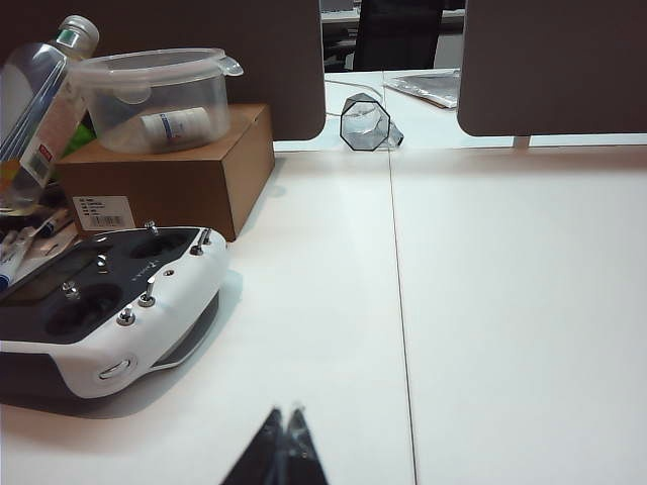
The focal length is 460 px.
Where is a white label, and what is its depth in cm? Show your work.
Location: (104, 211)
Endpoints: (78, 213), (131, 213)
Size in the image = 131 - 78 = 53 px
Physical size ≈ 5.9 cm
Depth = focal length · physical size / size in the image = 460 · 5.9 / 53 = 51.2 cm
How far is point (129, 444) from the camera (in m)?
0.282
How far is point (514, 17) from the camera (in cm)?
60.9
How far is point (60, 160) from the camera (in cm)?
49.1
